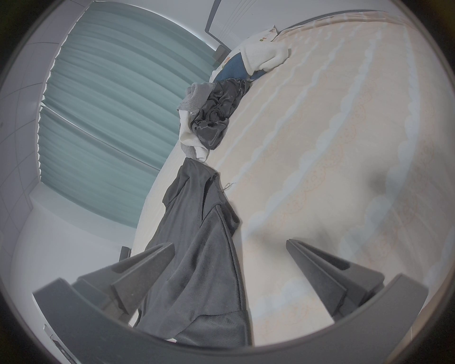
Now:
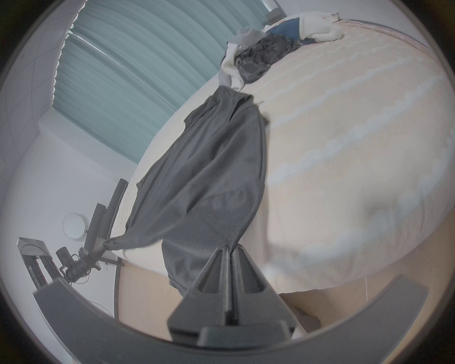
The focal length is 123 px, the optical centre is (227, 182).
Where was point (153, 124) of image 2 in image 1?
[141, 188]
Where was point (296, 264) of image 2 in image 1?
out of view
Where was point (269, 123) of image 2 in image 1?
[239, 226]
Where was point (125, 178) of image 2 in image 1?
[127, 245]
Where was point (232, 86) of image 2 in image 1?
[197, 156]
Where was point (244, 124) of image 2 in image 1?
[214, 232]
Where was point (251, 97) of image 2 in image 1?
[217, 174]
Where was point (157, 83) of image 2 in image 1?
[135, 149]
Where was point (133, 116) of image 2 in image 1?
[120, 183]
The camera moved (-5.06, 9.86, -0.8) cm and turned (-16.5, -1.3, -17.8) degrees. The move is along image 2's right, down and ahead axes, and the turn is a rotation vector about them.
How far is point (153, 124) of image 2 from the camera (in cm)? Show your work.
Same point in image 1: (141, 188)
Lens distortion: too large to triangulate
Depth by eye ≈ 160.0 cm
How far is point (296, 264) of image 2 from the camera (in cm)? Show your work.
Same point in image 1: out of view, so can't triangulate
Depth by eye ≈ 7.4 cm
